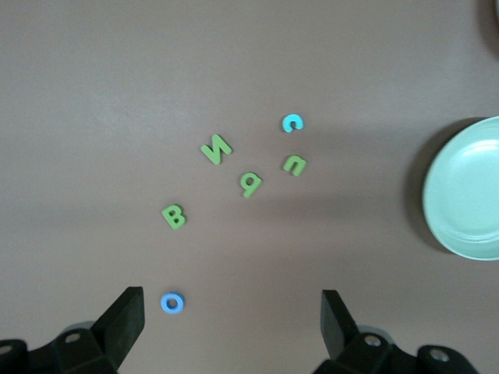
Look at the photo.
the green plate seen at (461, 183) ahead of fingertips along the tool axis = 25.8 centimetres
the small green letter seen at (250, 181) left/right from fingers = 0.8 centimetres to the right
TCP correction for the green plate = 30.2 centimetres to the right; 4.9 centimetres up
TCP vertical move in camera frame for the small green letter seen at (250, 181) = Up
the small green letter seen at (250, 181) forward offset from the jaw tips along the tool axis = 25.5 centimetres
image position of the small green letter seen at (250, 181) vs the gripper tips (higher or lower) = Higher
